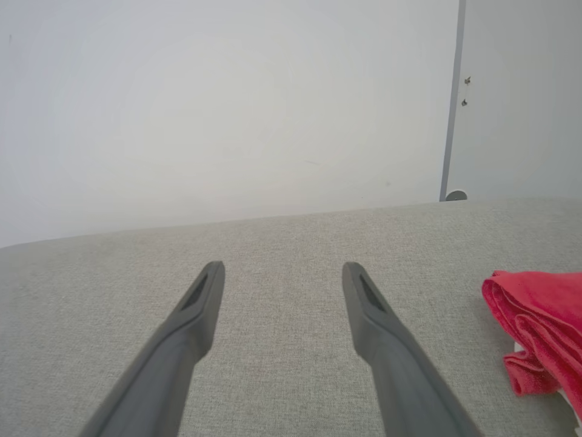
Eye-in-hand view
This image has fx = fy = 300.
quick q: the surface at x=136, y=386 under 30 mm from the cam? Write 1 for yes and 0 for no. 0
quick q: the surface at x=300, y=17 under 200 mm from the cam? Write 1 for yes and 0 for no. 0
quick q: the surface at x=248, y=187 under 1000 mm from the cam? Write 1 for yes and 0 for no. 1
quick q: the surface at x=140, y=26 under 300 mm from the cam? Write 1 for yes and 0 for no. 0
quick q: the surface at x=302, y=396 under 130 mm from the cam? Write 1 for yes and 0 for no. 0
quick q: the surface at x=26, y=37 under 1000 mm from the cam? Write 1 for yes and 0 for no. 1
